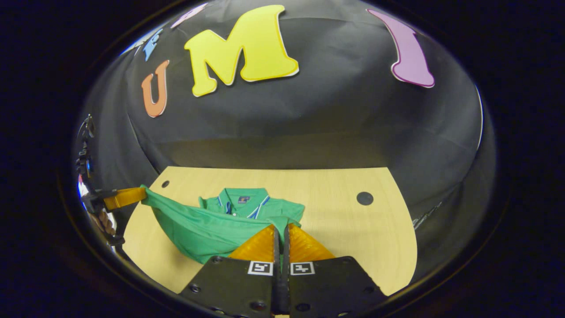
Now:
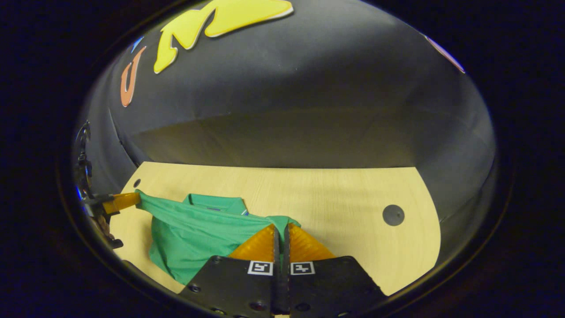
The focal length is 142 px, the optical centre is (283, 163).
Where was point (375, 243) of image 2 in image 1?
[351, 214]
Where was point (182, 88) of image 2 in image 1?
[227, 115]
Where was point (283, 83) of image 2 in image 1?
[293, 121]
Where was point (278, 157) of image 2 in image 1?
[288, 162]
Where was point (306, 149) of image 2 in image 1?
[305, 157]
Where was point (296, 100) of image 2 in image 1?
[300, 130]
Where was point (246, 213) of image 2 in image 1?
[268, 197]
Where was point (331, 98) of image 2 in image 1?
[319, 129]
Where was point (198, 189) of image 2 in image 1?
[230, 184]
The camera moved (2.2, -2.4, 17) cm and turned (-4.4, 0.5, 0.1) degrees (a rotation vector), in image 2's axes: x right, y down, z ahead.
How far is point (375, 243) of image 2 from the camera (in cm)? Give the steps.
In image 1: (351, 214)
Lens distortion: too large to triangulate
Depth by eye ≈ 16.3 cm
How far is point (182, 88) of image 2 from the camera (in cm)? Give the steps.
In image 1: (227, 115)
Lens distortion: too large to triangulate
Depth by eye ≈ 17.6 cm
